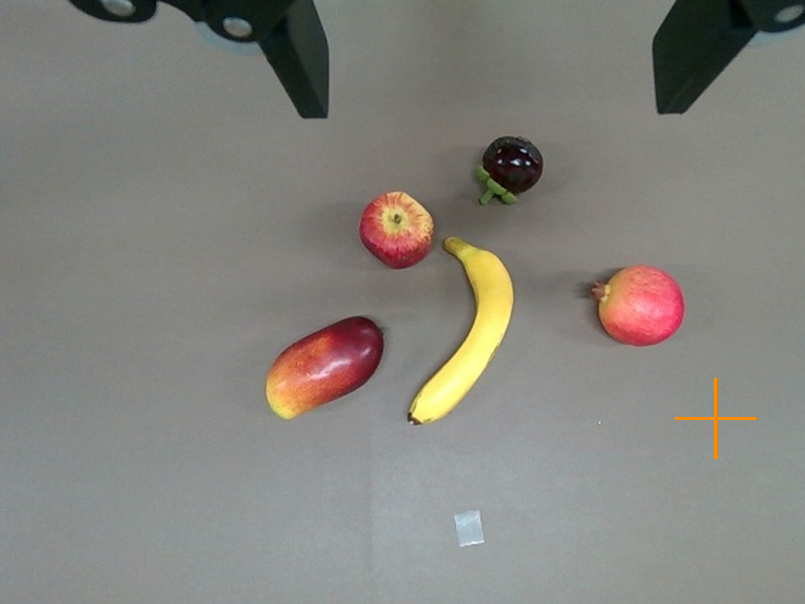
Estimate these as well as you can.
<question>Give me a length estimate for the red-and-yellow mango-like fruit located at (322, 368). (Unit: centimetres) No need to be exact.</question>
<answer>12 cm</answer>
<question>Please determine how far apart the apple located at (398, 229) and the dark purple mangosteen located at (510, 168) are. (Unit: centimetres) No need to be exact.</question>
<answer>13 cm</answer>
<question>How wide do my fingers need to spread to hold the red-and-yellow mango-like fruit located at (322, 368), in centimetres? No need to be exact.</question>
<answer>6 cm</answer>
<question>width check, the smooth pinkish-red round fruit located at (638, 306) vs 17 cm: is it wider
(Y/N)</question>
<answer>N</answer>
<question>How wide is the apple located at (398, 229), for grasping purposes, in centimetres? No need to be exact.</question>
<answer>7 cm</answer>
